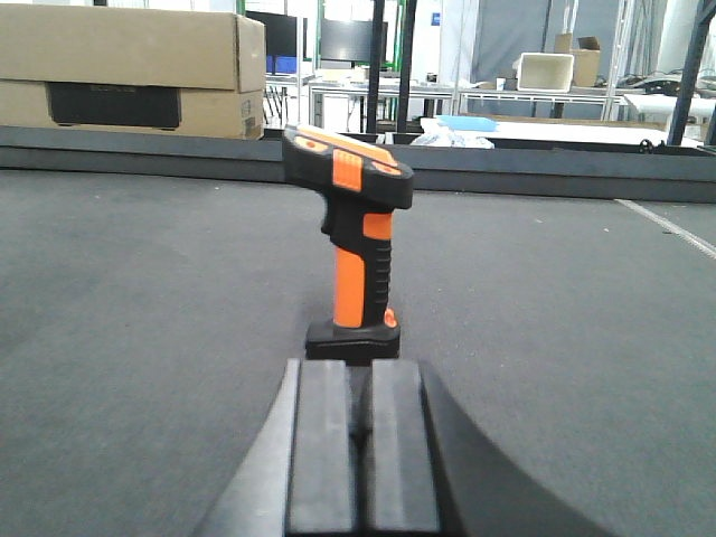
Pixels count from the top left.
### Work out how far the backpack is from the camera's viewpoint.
I don't see the backpack anywhere in the frame.

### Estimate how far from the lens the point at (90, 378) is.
Maybe 41.6 centimetres.

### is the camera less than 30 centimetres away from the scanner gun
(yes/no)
No

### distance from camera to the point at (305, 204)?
I'd say 92.2 centimetres.

